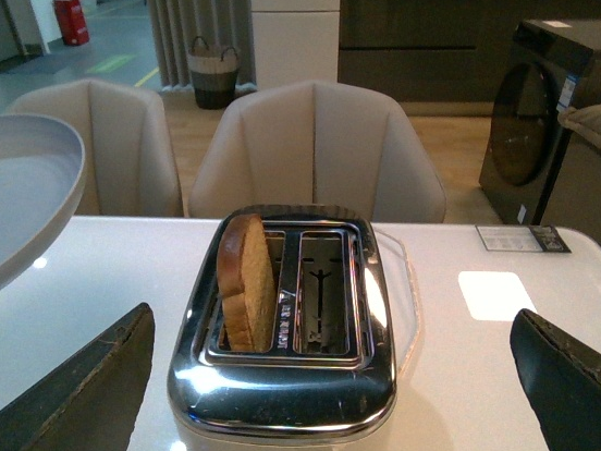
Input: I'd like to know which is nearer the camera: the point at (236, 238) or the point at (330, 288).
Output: The closer one is the point at (236, 238).
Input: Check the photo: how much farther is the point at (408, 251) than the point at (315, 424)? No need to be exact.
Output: The point at (408, 251) is 45 cm farther back.
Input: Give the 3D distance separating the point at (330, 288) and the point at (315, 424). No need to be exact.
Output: Approximately 20 cm.
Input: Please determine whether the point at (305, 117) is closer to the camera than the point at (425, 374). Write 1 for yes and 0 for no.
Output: 0
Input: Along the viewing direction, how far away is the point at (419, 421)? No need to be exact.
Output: Maybe 45 cm.
